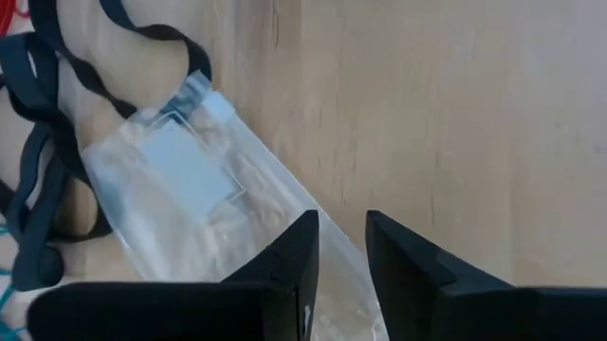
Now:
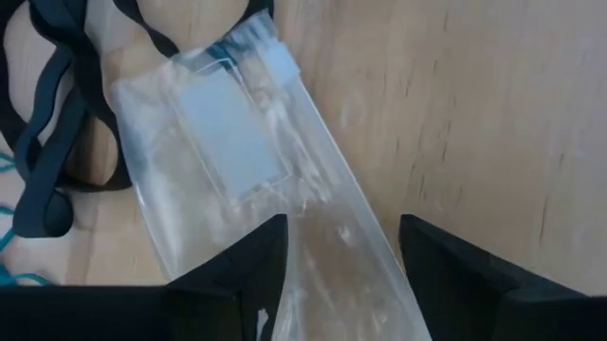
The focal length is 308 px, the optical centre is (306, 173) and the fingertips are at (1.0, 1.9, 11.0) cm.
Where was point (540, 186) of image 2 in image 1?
[426, 182]
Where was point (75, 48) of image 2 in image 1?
[51, 123]
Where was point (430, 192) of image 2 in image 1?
[348, 198]
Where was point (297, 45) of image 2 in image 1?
[233, 92]
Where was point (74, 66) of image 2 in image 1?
[52, 138]
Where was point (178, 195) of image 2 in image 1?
[156, 229]
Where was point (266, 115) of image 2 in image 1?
[216, 148]
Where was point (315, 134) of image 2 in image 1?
[258, 155]
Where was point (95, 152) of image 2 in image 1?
[77, 208]
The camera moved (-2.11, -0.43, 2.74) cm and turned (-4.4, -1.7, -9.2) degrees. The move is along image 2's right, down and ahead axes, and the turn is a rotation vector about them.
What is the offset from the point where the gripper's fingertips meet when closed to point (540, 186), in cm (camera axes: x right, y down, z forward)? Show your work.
Same point in image 1: (426, 182)
Lens distortion: small
With the camera's turn undone = (426, 182) rotated by (4.4, 1.7, 9.2) degrees = (435, 178)
Shift in x = 435 − 540 = -105 px
Pixels from centre = 435 − 306 = 129 px
Depth = (focal length × move right − pixels from centre × move ahead) ÷ shift = (308 × (-2.11) − 129 × 2.74) ÷ (-105) = (-649.88 − 353.46) ÷ (-105) = -1003.34 ÷ (-105) = 9.6 cm
Right of the camera = (x − centre x) × depth ÷ focal length = (540 − 306) × 9.6 ÷ 308 = 7.3 cm
Down from the camera = (y − centre y) × depth ÷ focal length = (186 − 173) × 9.6 ÷ 308 = 0.4 cm
From the fingertips = (right, down, depth) − fingertips = (7.3, 0.4, 9.6) − (1.0, 1.9, 11.0) = (6.3, -1.5, -1.4) cm
Between the fingers? no
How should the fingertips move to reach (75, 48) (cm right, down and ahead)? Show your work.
Same point in image 1: (51, 123)
Lens distortion: small
With the camera's turn undone = (51, 123) rotated by (4.4, 1.7, 9.2) degrees = (74, 60)
Shift in y = 60 − 48 = 12 px
Pixels from centre = 60 − 173 = -113 px
Depth = (focal length × move down − pixels from centre × move ahead) ÷ shift = (308 × (-0.43) − (-113) × 2.74) ÷ 12 = (-132.44 − (-309.62)) ÷ 12 = 177.18 ÷ 12 = 14.8 cm
Right of the camera = (x − centre x) × depth ÷ focal length = (75 − 306) × 14.8 ÷ 308 = -11.1 cm
Down from the camera = (y − centre y) × depth ÷ focal length = (48 − 173) × 14.8 ÷ 308 = -6.0 cm
From the fingertips = (right, down, depth) − fingertips = (-11.1, -6.0, 14.8) − (1.0, 1.9, 11.0) = (-12.1, -7.9, 3.8) cm
Between the fingers? no
